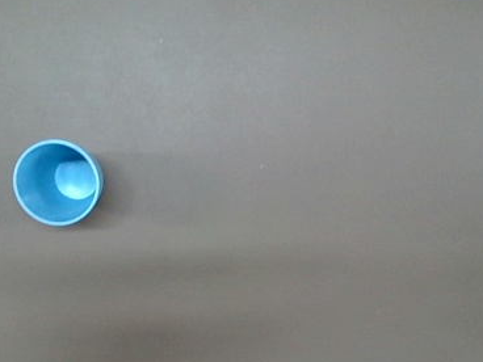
How wide is the blue cup, so I know how far to open the claw, in cm?
Best guess: 8.7 centimetres.
